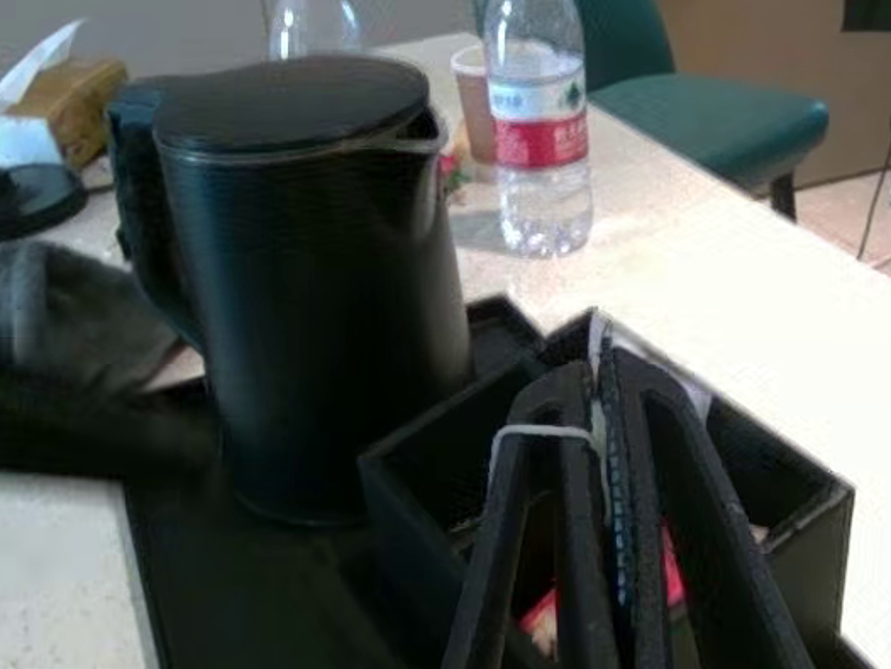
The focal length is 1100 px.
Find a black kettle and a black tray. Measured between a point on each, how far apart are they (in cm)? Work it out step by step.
Black kettle: at (275, 154), depth ~ 43.6 cm
Black tray: at (282, 624), depth ~ 47.5 cm
Offset in the image plane ~ 19.3 cm
Depth offset = 47.5 - 43.6 = 3.9 cm
Total distance = sqrt(offset in the image plane**2 + depth offset**2) = sqrt(19.3**2 + 3.9**2) = 19.7 cm
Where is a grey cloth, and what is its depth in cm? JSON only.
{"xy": [49, 310], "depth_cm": 69.3}
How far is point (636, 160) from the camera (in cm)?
89.2
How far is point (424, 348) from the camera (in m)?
0.505
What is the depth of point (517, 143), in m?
0.714
